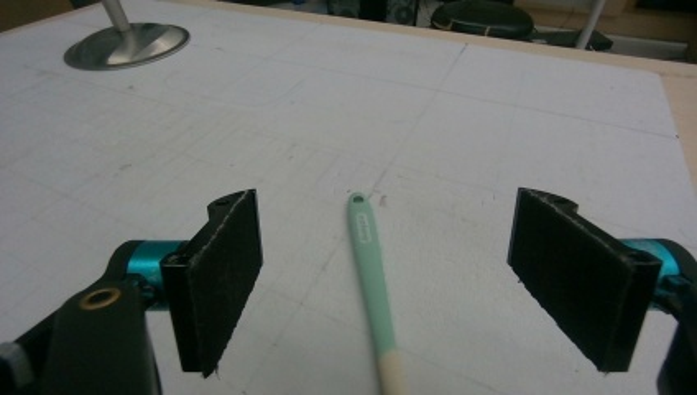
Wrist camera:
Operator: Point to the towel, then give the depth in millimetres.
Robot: I'd need a view that shows the towel, and this one doesn't.
Operator: Give a pixel on a mint-green stick, and its distance along the optical axis in millimetres.
Robot: (370, 272), 194 millimeters
Operator: Hey, which is nearer the camera, the spot at (461, 216) or the spot at (480, 283)? Reply in plain English.
Robot: The spot at (480, 283), it seems.
Operator: If I'm looking through this camera, how far away is the spot at (528, 218)? Reply in plain English.
Robot: Roughly 94 millimeters.
